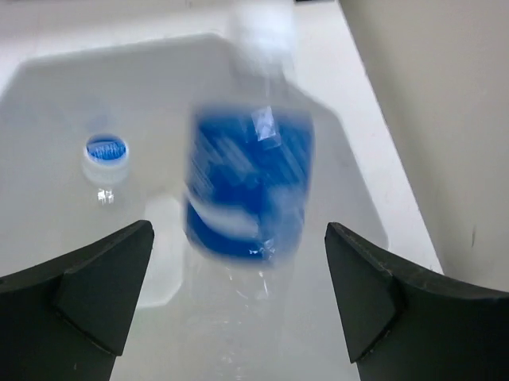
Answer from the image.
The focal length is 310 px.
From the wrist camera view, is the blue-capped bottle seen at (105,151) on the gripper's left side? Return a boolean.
True

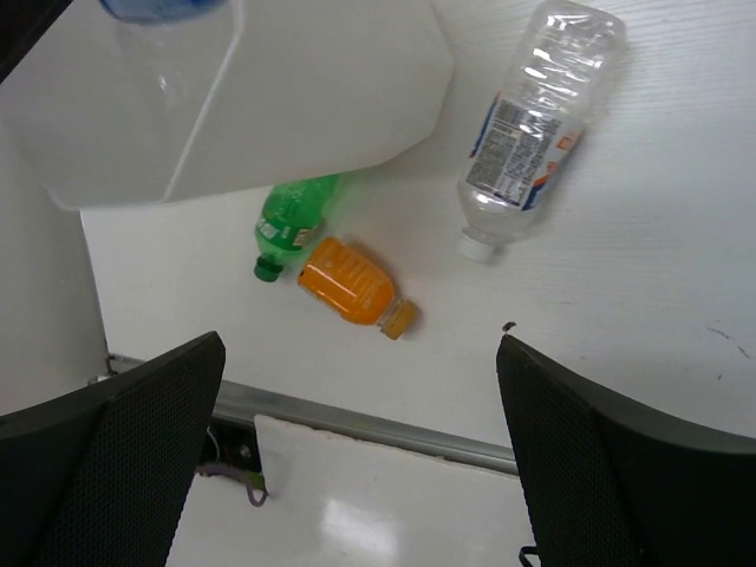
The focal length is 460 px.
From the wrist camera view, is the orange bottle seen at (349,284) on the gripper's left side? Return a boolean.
True

